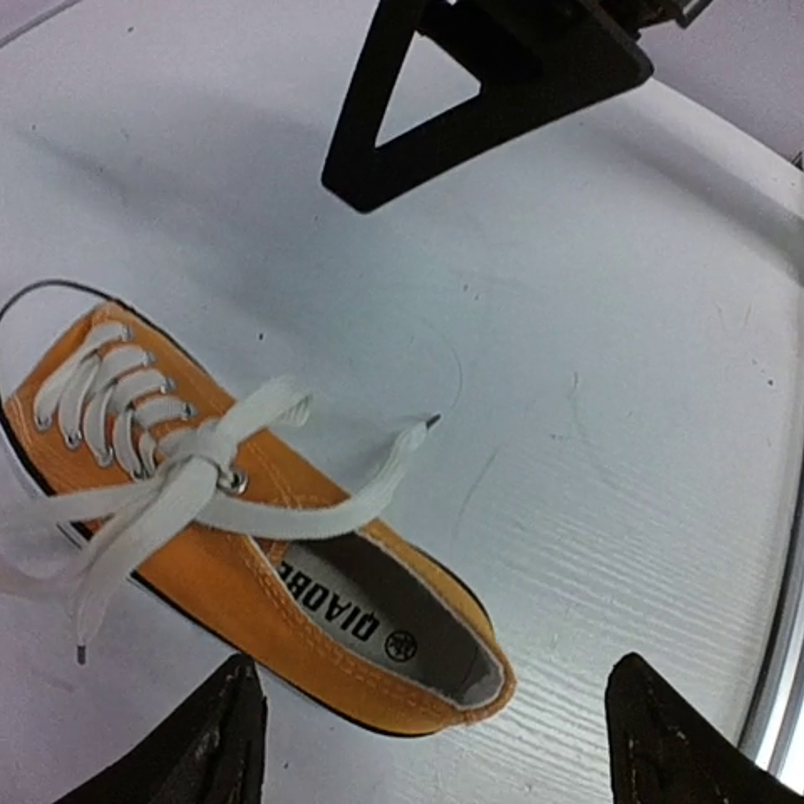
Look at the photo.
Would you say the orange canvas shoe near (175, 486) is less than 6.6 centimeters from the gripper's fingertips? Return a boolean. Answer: false
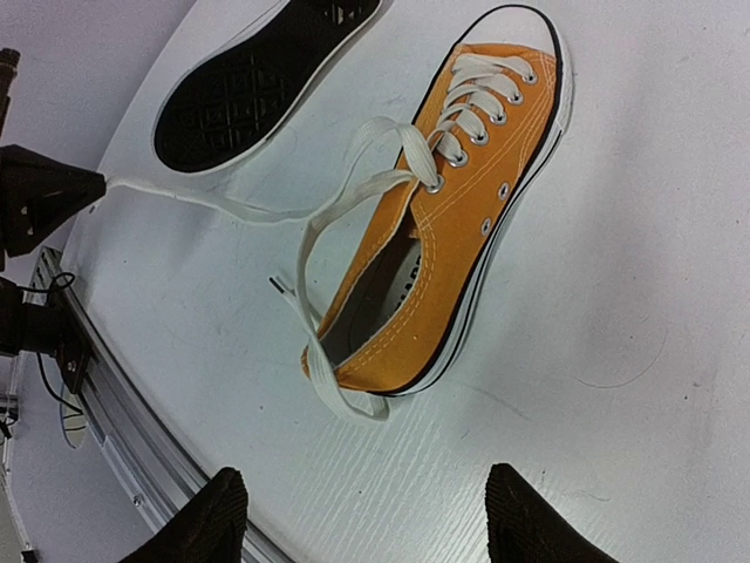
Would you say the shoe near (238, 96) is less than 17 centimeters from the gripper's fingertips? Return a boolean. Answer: false
